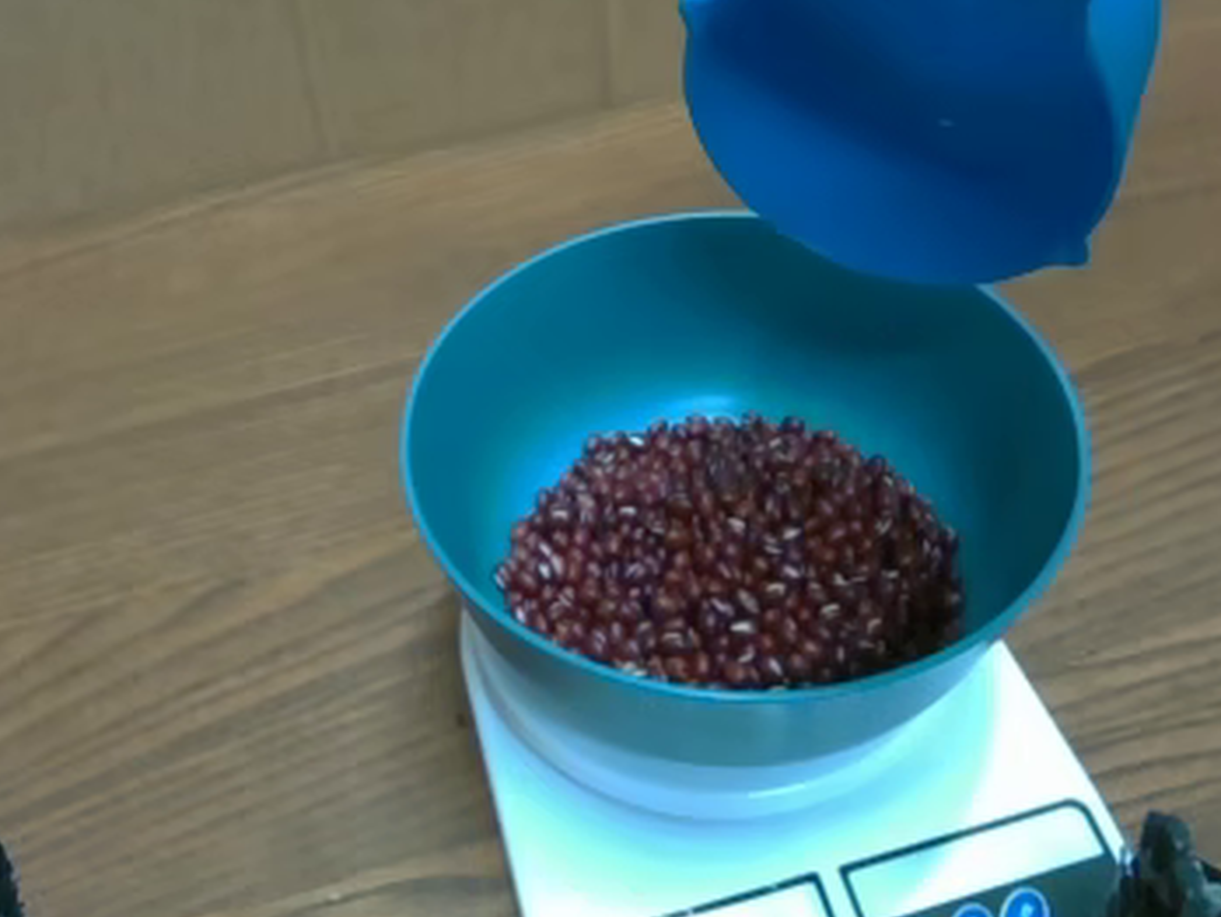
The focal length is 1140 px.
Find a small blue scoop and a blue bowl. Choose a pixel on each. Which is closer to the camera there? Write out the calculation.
Small blue scoop: pixel (925, 26), depth ≈ 19.8 cm
Blue bowl: pixel (669, 320), depth ≈ 35.5 cm
Comparison: 19.8 < 35.5
Closer: small blue scoop
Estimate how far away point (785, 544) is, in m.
0.309
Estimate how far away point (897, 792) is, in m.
0.299
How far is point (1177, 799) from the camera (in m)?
0.318
